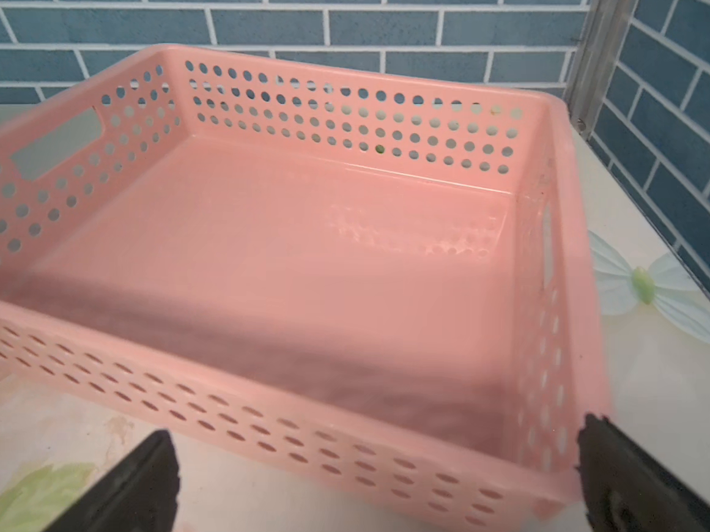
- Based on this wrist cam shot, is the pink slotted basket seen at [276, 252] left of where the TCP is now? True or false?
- true
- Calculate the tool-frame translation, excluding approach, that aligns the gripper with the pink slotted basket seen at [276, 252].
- left by 6.8 centimetres, then down by 7.0 centimetres
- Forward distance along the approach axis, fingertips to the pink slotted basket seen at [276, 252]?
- 18.5 centimetres
